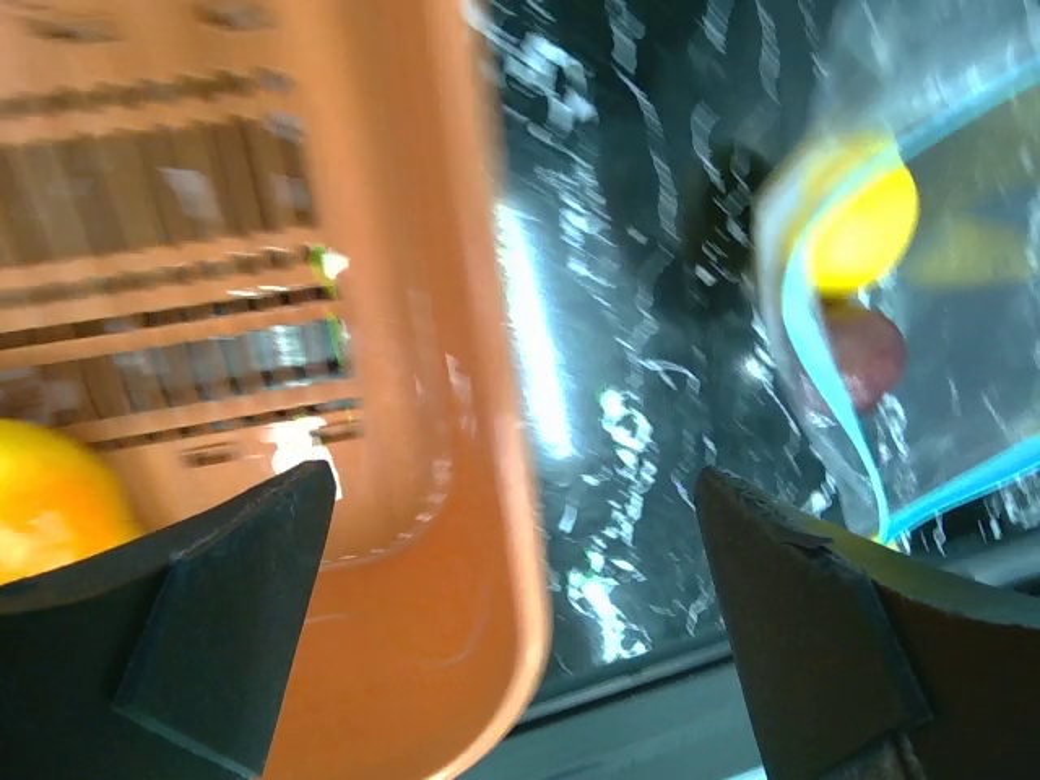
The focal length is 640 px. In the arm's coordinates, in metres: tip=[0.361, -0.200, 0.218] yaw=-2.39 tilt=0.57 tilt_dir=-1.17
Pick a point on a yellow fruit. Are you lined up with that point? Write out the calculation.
Yellow fruit: at (67, 512)
Going straight down, the gripper lands at: (482, 409)
Gap right in the image ≈ -0.168 m
Gap up in the image ≈ -0.073 m
Image right, in the arm's axes = (cos(yaw), sin(yaw)) = (cos(-2.39), sin(-2.39)) = (-0.731, -0.683)
Image up, in the arm's axes = (-sin(yaw), cos(yaw)) = (0.683, -0.731)
Move = gap right × image right + gap up × image up = -0.168 × (-0.731, -0.683) + (-0.073) × (0.683, -0.731) = (0.073, 0.168) m
Target = tip + move = (0.361, -0.200) + (0.073, 0.168) = (0.434, -0.032) m
Distance to move = √(0.073² + 0.168²) = 0.183 m
Lined up (within 0.02 m)? 0.183 ≥ 0.02, so no
